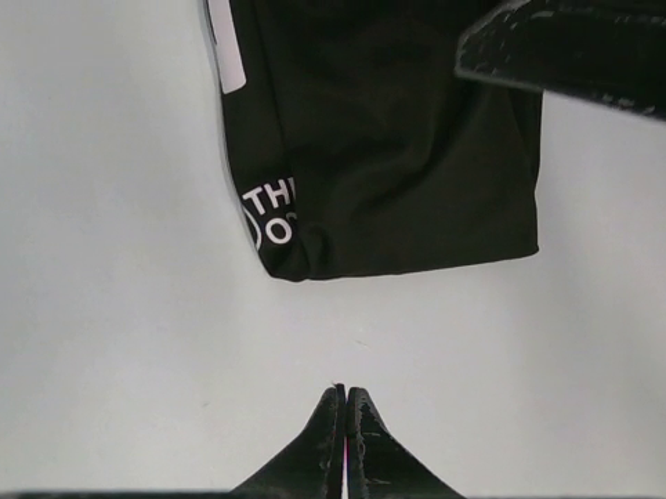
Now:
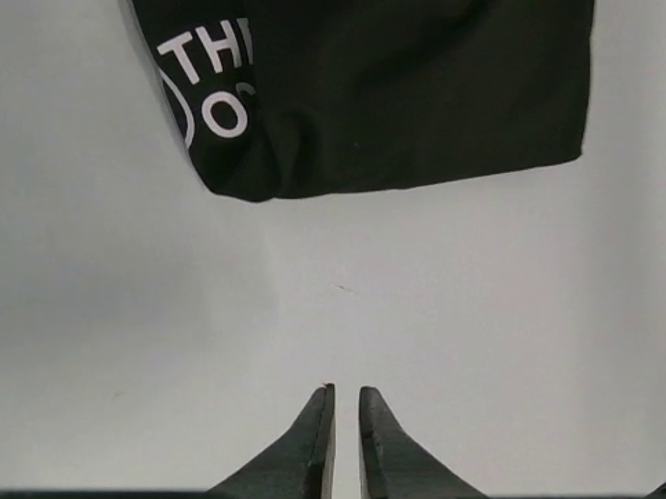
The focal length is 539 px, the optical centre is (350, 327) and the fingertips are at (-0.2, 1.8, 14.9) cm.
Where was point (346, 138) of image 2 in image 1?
[349, 242]
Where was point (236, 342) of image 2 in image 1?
[284, 376]
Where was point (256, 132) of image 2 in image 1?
[296, 239]
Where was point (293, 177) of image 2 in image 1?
[318, 266]
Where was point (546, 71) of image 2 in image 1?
[493, 199]
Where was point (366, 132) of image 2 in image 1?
[363, 238]
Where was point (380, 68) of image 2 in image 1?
[370, 201]
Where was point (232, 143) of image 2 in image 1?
[283, 246]
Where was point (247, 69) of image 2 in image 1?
[292, 205]
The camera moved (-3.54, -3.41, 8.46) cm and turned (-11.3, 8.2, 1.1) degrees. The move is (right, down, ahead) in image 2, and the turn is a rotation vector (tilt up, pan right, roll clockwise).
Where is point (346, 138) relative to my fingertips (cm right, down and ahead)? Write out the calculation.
Match in image 1: (349, 242)
Lens distortion: small
Corrected for the turn = (349, 242) rotated by (11.3, -8.2, -1.1) degrees = (266, 127)
Disparity in x = 266 − 346 = -80 px
Pixels from centre = 266 − 350 = -84 px
Depth = (focal length × move right − pixels from centre × move ahead) ÷ disparity = (539 × (-3.54) − (-84) × 8.46) ÷ (-80) = (-1908.06 − (-710.64)) ÷ (-80) = -1197.42 ÷ (-80) = 15.0 cm
Right of the camera = (x − centre x) × depth ÷ focal length = (346 − 350) × 15.0 ÷ 539 = -0.1 cm
Down from the camera = (y − centre y) × depth ÷ focal length = (138 − 327) × 15.0 ÷ 539 = -5.3 cm
From the fingertips = (right, down, depth) − fingertips = (-0.1, -5.3, 15.0) − (-0.2, 1.8, 14.9) = (0.1, -7.1, 0.1) cm
Between the fingers? no
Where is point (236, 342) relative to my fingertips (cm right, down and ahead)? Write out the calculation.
Match in image 1: (284, 376)
Lens distortion: small
Corrected for the turn = (284, 376) rotated by (11.3, -8.2, -1.1) degrees = (203, 271)
Disparity in y = 271 − 342 = -71 px
Pixels from centre = 271 − 327 = -56 px
Depth = (focal length × move down − pixels from centre × move ahead) ÷ disparity = (539 × (-3.41) − (-56) × 8.46) ÷ (-71) = (-1837.99 − (-473.76)) ÷ (-71) = -1364.23 ÷ (-71) = 19.2 cm
Right of the camera = (x − centre x) × depth ÷ focal length = (236 − 350) × 19.2 ÷ 539 = -4.1 cm
Down from the camera = (y − centre y) × depth ÷ focal length = (342 − 327) × 19.2 ÷ 539 = 0.5 cm
From the fingertips = (right, down, depth) − fingertips = (-4.1, 0.5, 19.2) − (-0.2, 1.8, 14.9) = (-3.9, -1.3, 4.3) cm
Between the fingers? no
